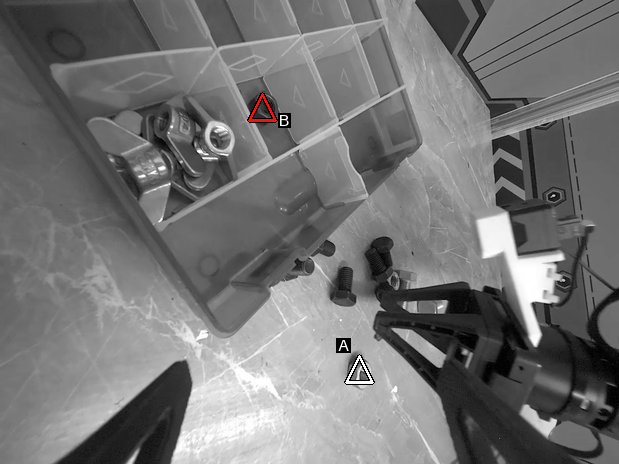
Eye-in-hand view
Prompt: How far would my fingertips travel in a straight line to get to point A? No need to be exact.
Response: 191 mm

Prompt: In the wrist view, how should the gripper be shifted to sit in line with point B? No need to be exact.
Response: 42 mm to the left, then 74 mm up

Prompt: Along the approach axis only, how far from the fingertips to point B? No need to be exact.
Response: 174 mm

